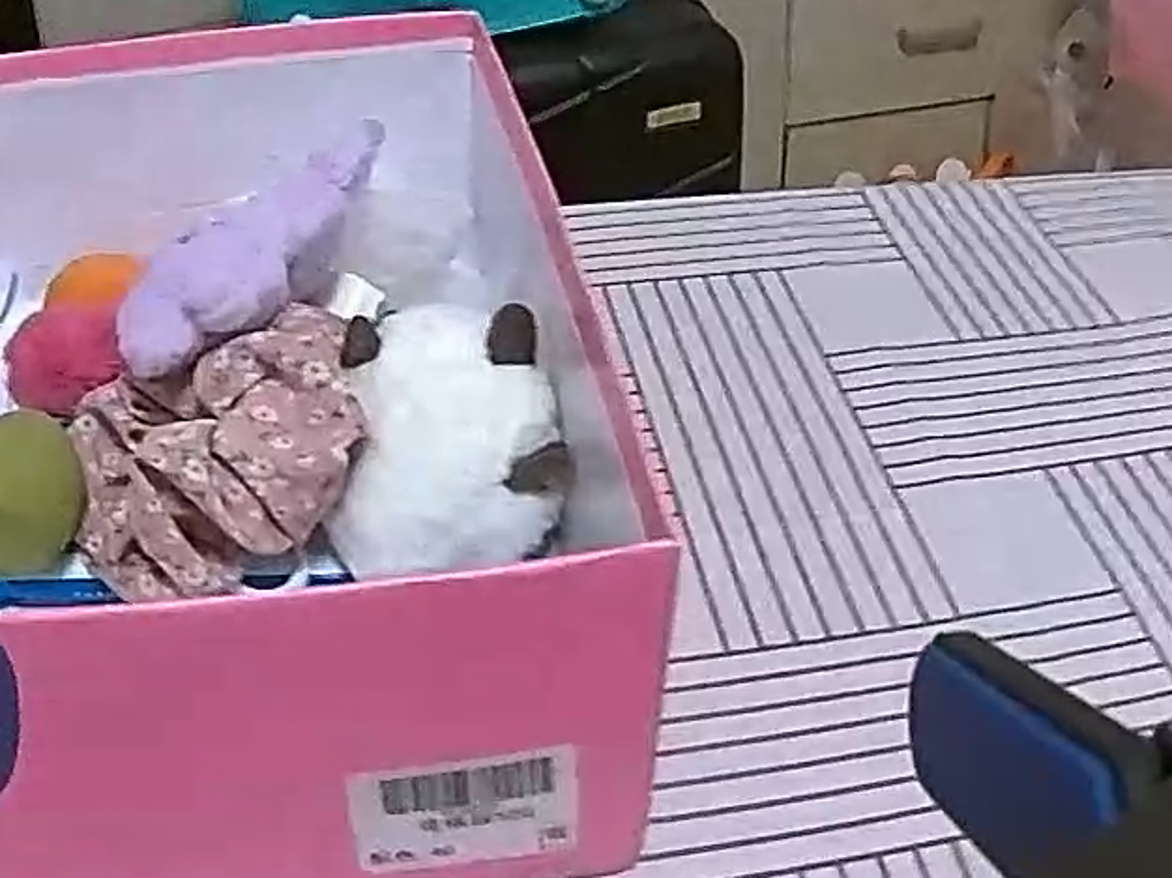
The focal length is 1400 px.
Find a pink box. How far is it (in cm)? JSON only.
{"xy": [249, 753], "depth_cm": 26.5}
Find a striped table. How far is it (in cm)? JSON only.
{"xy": [1092, 435], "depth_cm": 43.3}
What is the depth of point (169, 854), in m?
0.28
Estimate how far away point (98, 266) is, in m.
0.48
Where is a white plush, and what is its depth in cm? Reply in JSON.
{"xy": [452, 446], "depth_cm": 35.9}
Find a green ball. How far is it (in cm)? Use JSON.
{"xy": [8, 491], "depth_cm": 36.3}
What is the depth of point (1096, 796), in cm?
9.2
